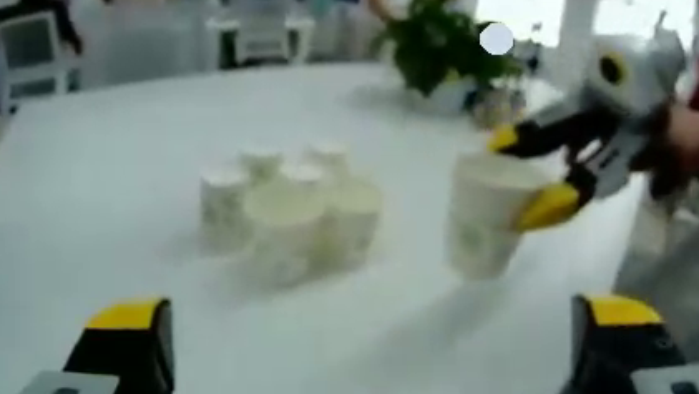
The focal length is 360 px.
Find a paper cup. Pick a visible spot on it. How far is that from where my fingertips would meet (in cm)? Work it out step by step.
Where the fingertips would meet: at (357, 287), depth ≈ 12.4 cm
Paper cup: at (347, 228), depth ≈ 33.7 cm
Forward = object depth - fingertip depth = 33.7 - 12.4 = 21.3 cm
Right of the fingertips ≈ -1.3 cm
Down from the fingertips ≈ 2.5 cm
Total distance = √(forward² + right² + down²) = √(21.3² + (-1.3)² + 2.5²) = 21.5 cm
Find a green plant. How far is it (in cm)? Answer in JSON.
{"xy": [435, 40], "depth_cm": 79.1}
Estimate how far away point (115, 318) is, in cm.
8.1
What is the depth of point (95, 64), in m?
0.84
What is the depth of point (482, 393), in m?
0.23
